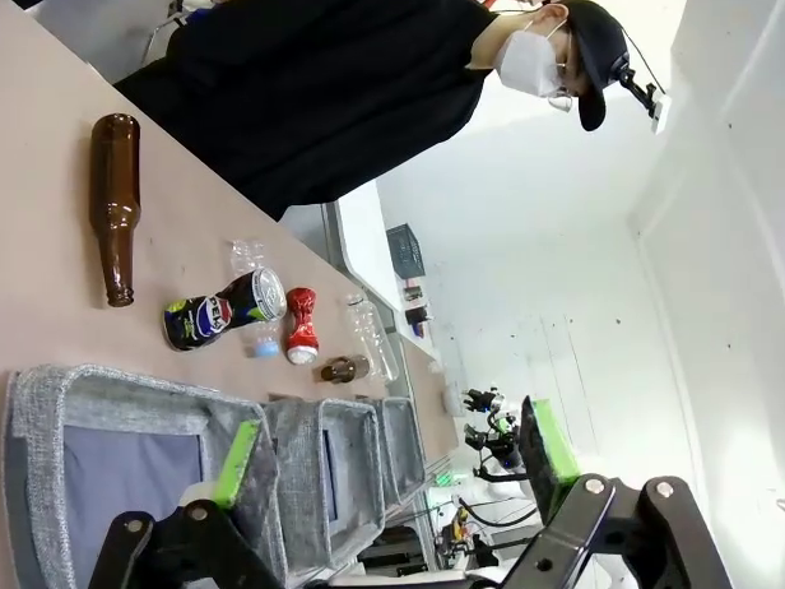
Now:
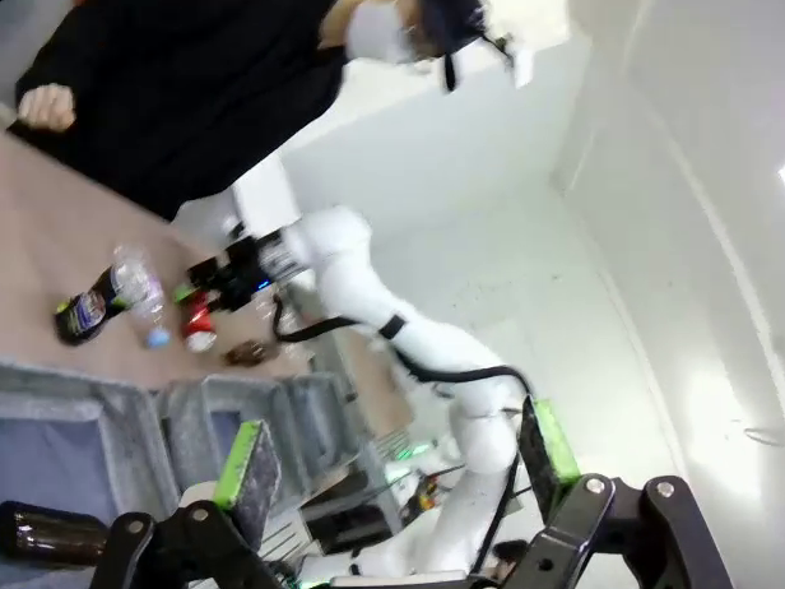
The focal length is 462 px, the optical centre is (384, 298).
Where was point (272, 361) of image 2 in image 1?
[358, 379]
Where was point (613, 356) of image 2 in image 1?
[661, 409]
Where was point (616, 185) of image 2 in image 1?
[691, 239]
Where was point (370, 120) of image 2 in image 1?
[462, 141]
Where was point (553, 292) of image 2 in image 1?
[612, 337]
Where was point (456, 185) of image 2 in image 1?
[533, 216]
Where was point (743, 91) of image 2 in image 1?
out of view
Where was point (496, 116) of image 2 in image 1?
[584, 154]
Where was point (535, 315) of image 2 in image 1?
[591, 357]
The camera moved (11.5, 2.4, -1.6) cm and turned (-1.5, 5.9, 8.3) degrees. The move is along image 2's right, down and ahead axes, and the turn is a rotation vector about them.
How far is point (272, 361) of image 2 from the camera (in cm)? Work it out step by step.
In image 1: (358, 379)
Lens distortion: small
With the camera's turn undone = (358, 379) rotated by (1.5, -5.9, -8.3) degrees = (321, 374)
Parallax in x = 321 - 272 = 49 px
Pixels from centre = 321 - 384 = -63 px
Depth = (focal length × move right - pixels from centre × move ahead) / parallax = (462 × 11.5 - (-63) × (-1.6)) / 49 = (5313 - 100.8) / 49 = 5212.2 / 49 = 106.4 cm
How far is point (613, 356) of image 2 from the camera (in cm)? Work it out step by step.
In image 1: (661, 409)
Lens distortion: too large to triangulate
Depth by eye ≈ 336.0 cm
